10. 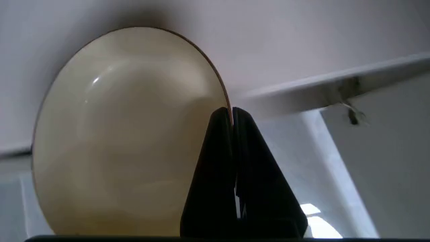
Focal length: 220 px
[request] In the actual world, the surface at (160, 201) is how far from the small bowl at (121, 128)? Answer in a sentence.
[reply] A straight line from the surface at (160, 201) to the small bowl at (121, 128) would be 6.2cm long.
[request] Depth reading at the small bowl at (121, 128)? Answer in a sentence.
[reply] The small bowl at (121, 128) has a depth from the camera of 16.6cm.
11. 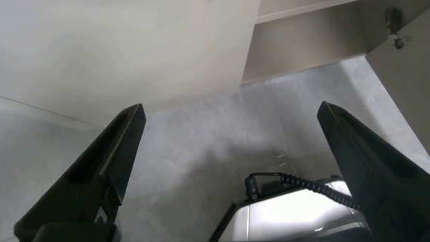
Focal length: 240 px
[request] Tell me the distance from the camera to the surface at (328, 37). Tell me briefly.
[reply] The surface at (328, 37) is at a depth of 62.9cm.
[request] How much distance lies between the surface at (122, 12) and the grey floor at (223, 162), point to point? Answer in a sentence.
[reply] The segment joining the surface at (122, 12) and the grey floor at (223, 162) has a length of 54.3cm.
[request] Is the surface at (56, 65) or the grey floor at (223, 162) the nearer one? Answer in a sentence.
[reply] Depth-wise, of the surface at (56, 65) and the grey floor at (223, 162), the nearer is the surface at (56, 65).
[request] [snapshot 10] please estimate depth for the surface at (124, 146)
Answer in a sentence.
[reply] The distance between the lens and the surface at (124, 146) is 16.6cm.
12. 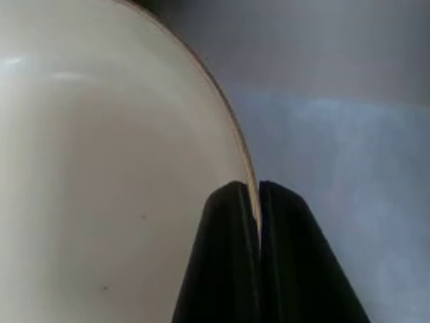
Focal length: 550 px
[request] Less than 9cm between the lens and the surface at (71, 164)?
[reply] No.
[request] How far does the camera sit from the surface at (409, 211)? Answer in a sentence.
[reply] In camera coordinates, the surface at (409, 211) has a depth of 72.1cm.
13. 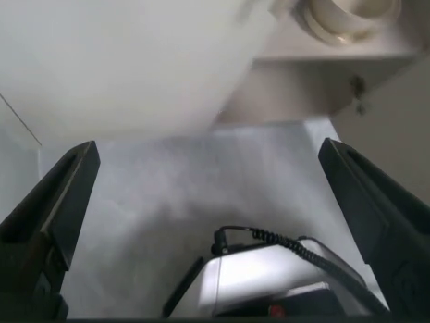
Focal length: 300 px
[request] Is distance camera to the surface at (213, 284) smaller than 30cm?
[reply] No.
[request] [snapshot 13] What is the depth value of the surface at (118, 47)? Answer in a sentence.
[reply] Judging by eye, the surface at (118, 47) is 36.5cm from the camera.
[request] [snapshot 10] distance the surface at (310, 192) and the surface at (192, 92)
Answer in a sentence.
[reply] The segment joining the surface at (310, 192) and the surface at (192, 92) has a length of 48.3cm.
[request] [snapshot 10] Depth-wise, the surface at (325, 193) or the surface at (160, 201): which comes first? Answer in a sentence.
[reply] Of the surface at (325, 193) and the surface at (160, 201), the one in front from the camera's view is the surface at (160, 201).
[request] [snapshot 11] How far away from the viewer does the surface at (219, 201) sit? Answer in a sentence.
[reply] Looking through the camera, the surface at (219, 201) is about 69.5cm away.
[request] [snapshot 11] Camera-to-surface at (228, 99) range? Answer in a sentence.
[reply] The z-distance from the camera to the surface at (228, 99) is 73.8cm.
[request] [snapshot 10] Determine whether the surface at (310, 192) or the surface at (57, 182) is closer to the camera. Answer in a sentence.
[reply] Between the surface at (57, 182) and the surface at (310, 192), the nearer to the camera turns out to be the surface at (57, 182).
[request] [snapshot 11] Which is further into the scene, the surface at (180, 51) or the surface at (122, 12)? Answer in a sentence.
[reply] Comparing the surface at (180, 51) with the surface at (122, 12), the object at greater depth is the surface at (180, 51).
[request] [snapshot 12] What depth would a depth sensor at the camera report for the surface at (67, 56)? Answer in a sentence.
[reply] Along the camera's viewing axis, the surface at (67, 56) is 16.4cm out.
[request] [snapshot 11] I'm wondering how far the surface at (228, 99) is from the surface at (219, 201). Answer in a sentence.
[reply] A straight line from the surface at (219, 201) to the surface at (228, 99) would be 30.5cm long.
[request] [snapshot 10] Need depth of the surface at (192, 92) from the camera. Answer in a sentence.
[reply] The distance from the camera to the surface at (192, 92) is 15.5cm.
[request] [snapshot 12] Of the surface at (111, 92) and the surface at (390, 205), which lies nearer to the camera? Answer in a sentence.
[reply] Of the surface at (111, 92) and the surface at (390, 205), the one in front from the camera's view is the surface at (111, 92).
